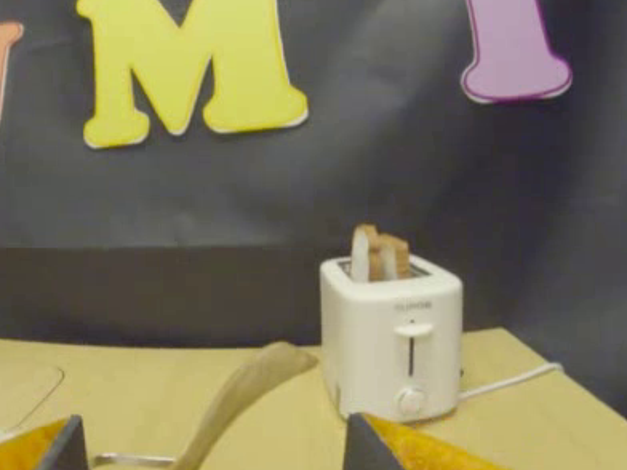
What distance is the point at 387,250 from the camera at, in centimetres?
56.7
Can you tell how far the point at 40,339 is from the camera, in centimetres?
78.0
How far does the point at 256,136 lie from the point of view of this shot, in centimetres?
69.3
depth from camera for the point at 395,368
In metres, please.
0.481
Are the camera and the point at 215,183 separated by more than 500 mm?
Yes
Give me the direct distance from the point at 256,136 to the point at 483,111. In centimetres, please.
30.5
